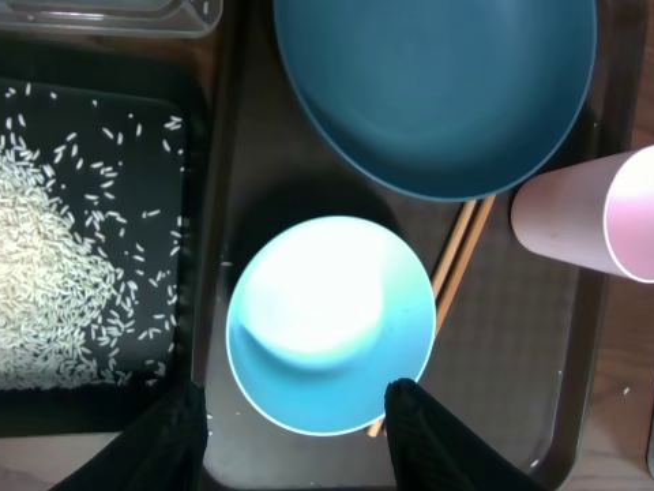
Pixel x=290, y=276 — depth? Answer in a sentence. Its depth is about 0.275 metres.
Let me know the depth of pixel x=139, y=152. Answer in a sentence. It's about 0.243 metres away.
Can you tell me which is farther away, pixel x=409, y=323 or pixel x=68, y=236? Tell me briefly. Probably pixel x=409, y=323.
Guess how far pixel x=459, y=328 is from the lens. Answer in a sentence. The depth is 0.322 metres.
